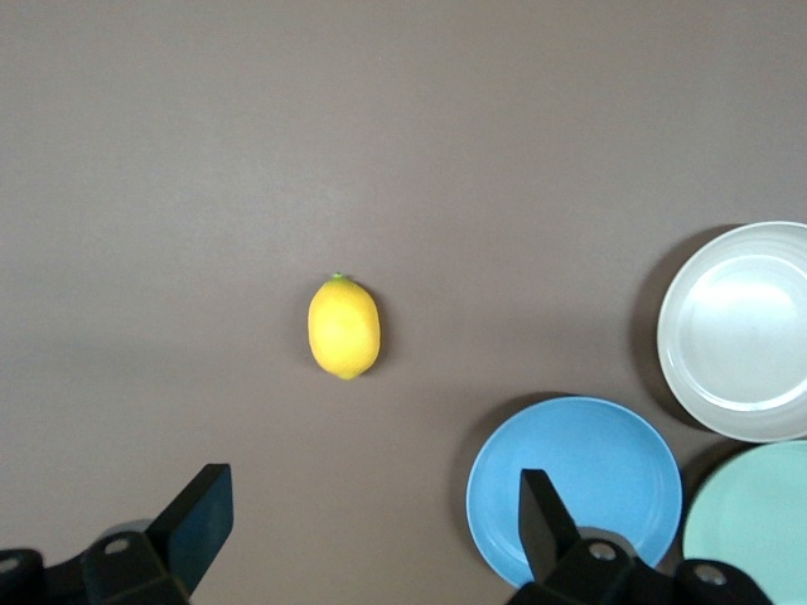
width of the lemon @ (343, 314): 60 mm.
